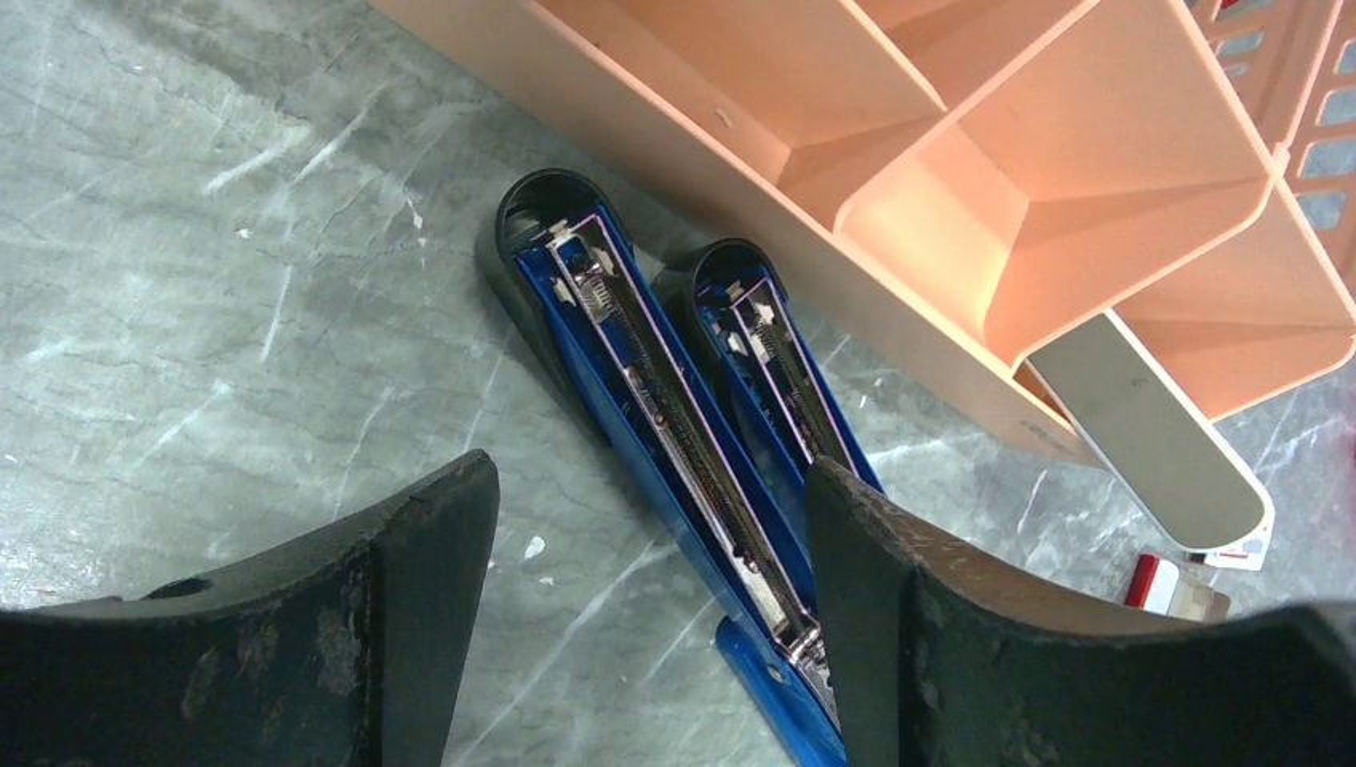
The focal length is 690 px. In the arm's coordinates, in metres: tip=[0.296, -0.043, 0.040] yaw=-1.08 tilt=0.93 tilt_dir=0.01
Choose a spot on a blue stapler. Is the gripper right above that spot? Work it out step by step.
Blue stapler: at (709, 419)
Where the gripper would land: (606, 452)
Error right in the picture ~ 0.024 m
Error up in the picture ~ 0.007 m
Picture right, in the arm's axes = (cos(yaw), sin(yaw)) = (cos(-1.08), sin(-1.08)) = (0.471, -0.882)
Picture up, in the arm's axes = (-sin(yaw), cos(yaw)) = (0.882, 0.471)
Move = error right * picture right + error up * picture up = 0.024 * (0.471, -0.882) + 0.007 * (0.882, 0.471) = (0.017, -0.018) m
Goal = tip + move = (0.296, -0.043) + (0.017, -0.018) = (0.313, -0.061) m
Length of the move = sqrt(0.017**2 + (-0.018)**2) = 0.025 m
Lined up (within 0.02 m)? 0.025 >= 0.02, so no
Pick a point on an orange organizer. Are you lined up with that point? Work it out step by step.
Orange organizer: at (990, 166)
Where the gripper would land: (606, 452)
Error right in the picture ~ 0.118 m
Error up in the picture ~ 0.079 m
Picture right, in the arm's axes = (cos(yaw), sin(yaw)) = (cos(-1.08), sin(-1.08)) = (0.471, -0.882)
Picture up, in the arm's axes = (-sin(yaw), cos(yaw)) = (0.882, 0.471)
Move = error right * picture right + error up * picture up = 0.118 * (0.471, -0.882) + 0.079 * (0.882, 0.471) = (0.125, -0.067) m
Goal = tip + move = (0.296, -0.043) + (0.125, -0.067) = (0.421, -0.110) m
Length of the move = sqrt(0.125**2 + (-0.067)**2) = 0.142 m
Lined up (within 0.02 m)? 0.142 >= 0.02, so no
